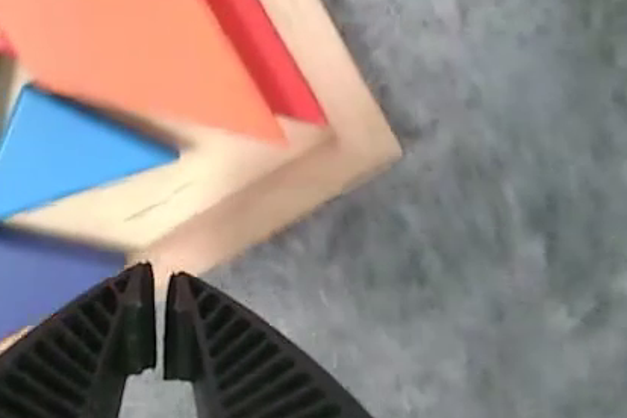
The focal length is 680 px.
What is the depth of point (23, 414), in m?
0.092
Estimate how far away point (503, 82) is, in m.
0.147
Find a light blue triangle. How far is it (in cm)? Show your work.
Location: (61, 150)
Edge pixels: (34, 88), (71, 193)
Size in pixels = √((71 − 34)² + (193 − 88)²) = 111 px
True size ≈ 2.3 cm
Distance from the camera = focal length × true size / size in pixels = 680 × 2.3 / 111 = 14.1 cm
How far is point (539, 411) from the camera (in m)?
0.170
